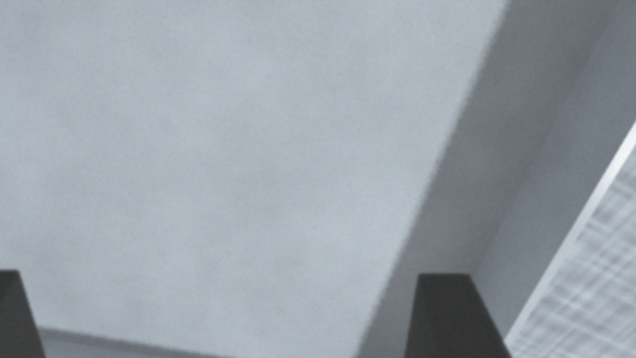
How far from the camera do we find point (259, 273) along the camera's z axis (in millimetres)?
255

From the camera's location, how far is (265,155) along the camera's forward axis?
0.747 ft

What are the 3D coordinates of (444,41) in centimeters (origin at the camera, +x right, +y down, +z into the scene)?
(4.2, -4.7, 21.0)

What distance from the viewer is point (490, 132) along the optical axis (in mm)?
229

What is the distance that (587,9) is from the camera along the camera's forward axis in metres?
0.209

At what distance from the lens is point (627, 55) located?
197mm

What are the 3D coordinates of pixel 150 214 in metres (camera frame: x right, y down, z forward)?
(-0.067, 0.014, 0.237)

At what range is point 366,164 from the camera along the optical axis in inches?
9.15

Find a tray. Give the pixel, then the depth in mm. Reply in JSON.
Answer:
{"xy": [250, 149], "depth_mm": 226}

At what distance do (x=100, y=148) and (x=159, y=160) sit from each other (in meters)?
0.022

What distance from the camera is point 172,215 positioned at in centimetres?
23.8

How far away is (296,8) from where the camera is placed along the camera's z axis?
0.661 ft
